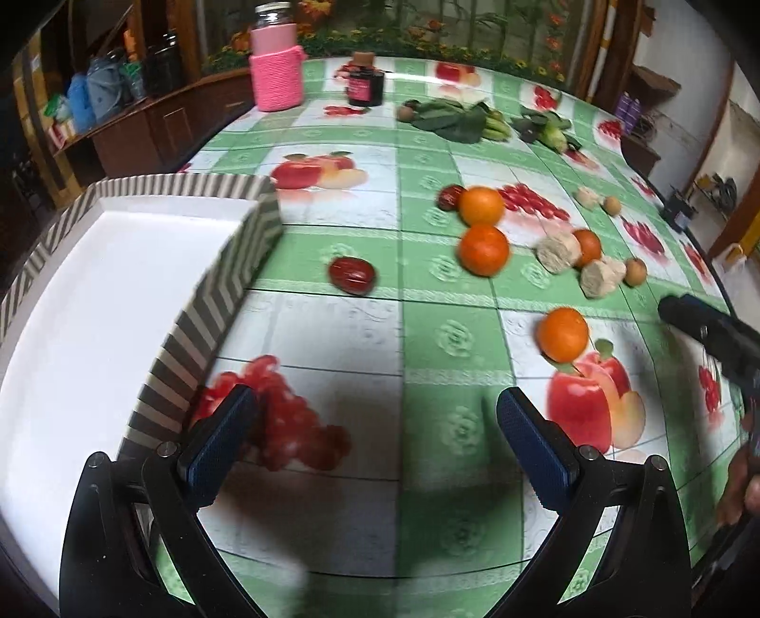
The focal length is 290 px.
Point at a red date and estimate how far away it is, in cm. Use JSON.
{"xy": [351, 275], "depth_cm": 15.4}
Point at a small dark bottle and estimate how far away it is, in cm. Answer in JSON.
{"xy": [365, 80], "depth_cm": 33.3}
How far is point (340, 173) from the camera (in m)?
0.240
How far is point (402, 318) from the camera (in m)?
0.156
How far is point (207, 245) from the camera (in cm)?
16.6
